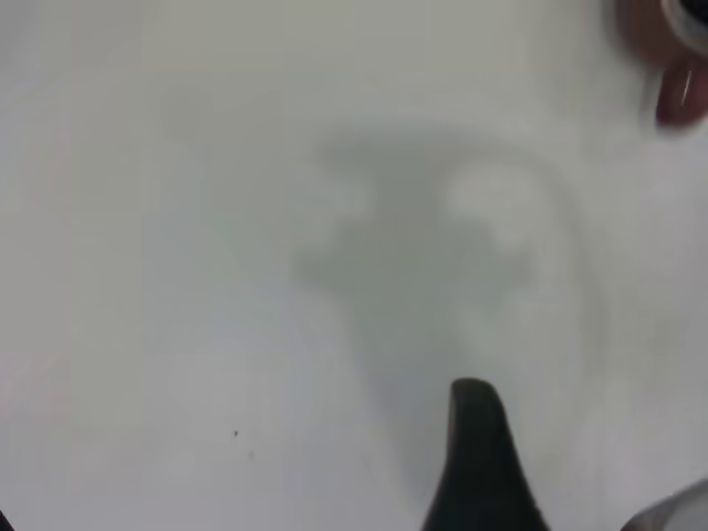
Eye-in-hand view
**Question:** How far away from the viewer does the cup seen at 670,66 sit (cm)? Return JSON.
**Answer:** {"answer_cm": 40.3}

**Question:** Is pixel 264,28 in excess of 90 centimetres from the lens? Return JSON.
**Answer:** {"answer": false}

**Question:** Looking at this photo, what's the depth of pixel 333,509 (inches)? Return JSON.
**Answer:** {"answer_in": 21.2}

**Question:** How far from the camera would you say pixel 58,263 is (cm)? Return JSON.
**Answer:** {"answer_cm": 53.4}

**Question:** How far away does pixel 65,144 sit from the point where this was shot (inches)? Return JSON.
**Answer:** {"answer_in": 20.3}

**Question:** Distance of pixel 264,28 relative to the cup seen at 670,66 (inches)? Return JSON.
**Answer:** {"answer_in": 10.5}

